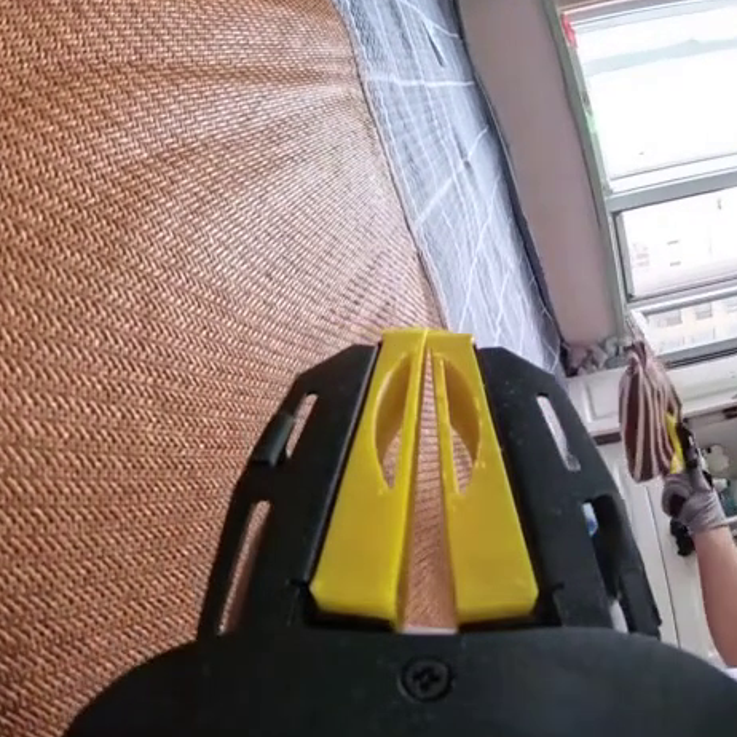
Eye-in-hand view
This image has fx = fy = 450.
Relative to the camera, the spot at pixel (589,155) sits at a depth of 217.8cm.
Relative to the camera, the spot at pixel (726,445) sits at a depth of 198.2cm.
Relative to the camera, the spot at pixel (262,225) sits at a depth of 33.1cm.
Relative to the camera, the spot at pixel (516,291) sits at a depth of 183.1cm.
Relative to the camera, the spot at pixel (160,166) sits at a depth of 23.6cm.
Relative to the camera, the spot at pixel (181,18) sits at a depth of 23.9cm.
